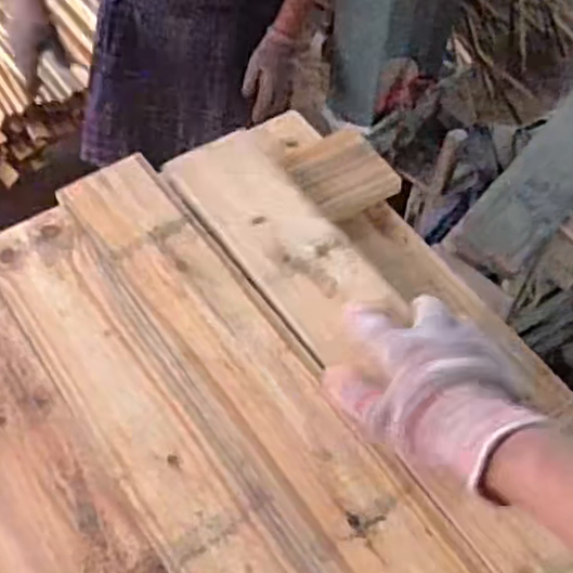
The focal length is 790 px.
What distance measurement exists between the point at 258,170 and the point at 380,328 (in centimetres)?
22.4

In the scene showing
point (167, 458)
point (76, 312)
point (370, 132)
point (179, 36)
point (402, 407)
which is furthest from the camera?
point (370, 132)

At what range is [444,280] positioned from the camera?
67.3 centimetres

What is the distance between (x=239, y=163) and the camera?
2.341 feet

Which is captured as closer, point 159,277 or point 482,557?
point 482,557

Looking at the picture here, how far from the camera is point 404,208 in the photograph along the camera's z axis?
1.955 meters

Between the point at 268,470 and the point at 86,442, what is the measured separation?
129 millimetres

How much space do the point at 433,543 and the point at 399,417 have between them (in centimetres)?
8.7

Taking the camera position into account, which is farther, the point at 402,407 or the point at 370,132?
the point at 370,132

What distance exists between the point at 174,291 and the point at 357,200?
192 mm

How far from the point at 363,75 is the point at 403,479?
123.3 centimetres

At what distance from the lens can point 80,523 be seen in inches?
20.44

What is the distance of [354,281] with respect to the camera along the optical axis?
2.065ft

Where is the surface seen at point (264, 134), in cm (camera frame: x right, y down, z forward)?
(-2.1, -15.2, 78.7)

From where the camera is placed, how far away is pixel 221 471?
0.537 m

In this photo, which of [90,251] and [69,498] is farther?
[90,251]

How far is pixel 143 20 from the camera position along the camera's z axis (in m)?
1.546

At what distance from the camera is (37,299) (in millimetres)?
623

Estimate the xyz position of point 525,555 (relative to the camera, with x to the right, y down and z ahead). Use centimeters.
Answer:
(15.2, 17.1, 50.1)

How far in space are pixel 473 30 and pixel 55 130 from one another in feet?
4.787

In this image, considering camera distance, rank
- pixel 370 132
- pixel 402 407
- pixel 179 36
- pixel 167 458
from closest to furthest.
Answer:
pixel 402 407, pixel 167 458, pixel 179 36, pixel 370 132

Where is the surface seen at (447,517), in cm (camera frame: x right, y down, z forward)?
(10.6, 15.1, 51.7)

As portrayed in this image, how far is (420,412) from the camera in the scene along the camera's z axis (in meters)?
0.490
